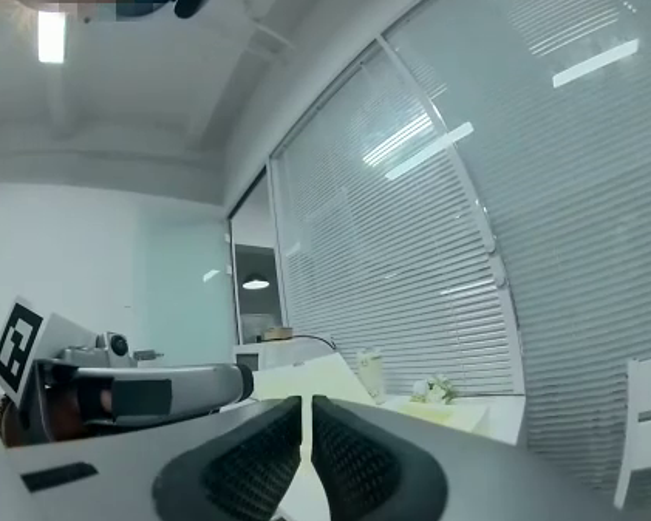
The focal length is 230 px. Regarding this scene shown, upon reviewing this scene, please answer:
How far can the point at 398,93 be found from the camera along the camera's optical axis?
908 millimetres

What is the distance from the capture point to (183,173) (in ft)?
7.154

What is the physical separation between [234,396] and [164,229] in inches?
89.38

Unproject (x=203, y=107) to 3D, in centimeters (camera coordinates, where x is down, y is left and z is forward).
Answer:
(-165.1, 126.4, 206.0)

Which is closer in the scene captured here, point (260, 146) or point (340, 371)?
point (340, 371)

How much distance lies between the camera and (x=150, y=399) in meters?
0.094

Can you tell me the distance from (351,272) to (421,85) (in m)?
0.856

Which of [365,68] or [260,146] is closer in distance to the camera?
[365,68]

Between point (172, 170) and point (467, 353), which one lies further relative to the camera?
point (172, 170)

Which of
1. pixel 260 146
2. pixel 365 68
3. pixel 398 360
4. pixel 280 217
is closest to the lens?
pixel 398 360

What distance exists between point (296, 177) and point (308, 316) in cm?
87.8

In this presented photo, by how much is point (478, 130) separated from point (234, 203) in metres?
2.018

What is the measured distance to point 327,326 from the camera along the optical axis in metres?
1.117

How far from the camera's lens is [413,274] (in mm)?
815

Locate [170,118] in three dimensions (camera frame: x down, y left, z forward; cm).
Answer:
(-163.0, 169.6, 209.4)

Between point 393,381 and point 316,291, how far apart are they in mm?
585

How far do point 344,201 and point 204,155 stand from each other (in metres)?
2.228

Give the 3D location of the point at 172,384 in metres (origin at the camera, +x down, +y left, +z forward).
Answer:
(0.067, 0.084, 0.102)

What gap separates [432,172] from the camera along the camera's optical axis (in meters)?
0.787

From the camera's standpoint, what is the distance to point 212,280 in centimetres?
199.2

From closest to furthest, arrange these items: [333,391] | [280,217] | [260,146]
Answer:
[333,391] < [280,217] < [260,146]

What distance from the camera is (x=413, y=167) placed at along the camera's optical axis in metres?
0.847

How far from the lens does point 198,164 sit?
2.345 metres
